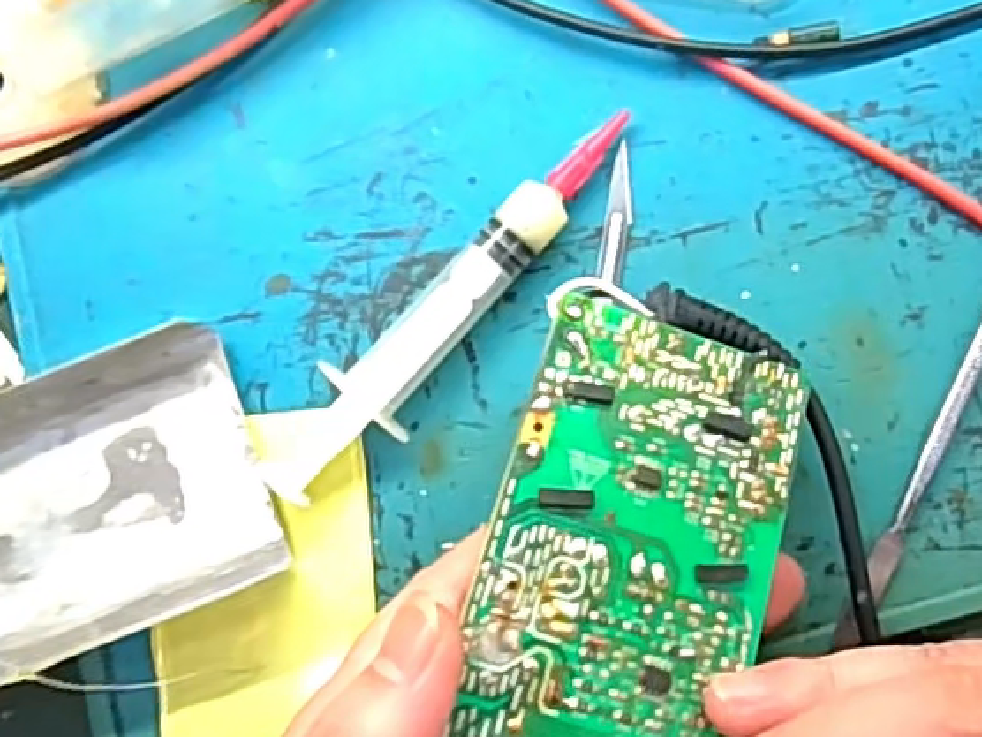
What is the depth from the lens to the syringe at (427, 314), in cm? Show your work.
Edges: (262, 469), (629, 120)
Physical span across the view ~ 11.8 cm
Apparent span = sqrt((629 - 262)**2 + (469 - 120)**2) = 506 px
Focal length ~ 990 px
Distance = focal length * physical span / apparent span = 990 * 11.8 / 506 = 23.1 cm
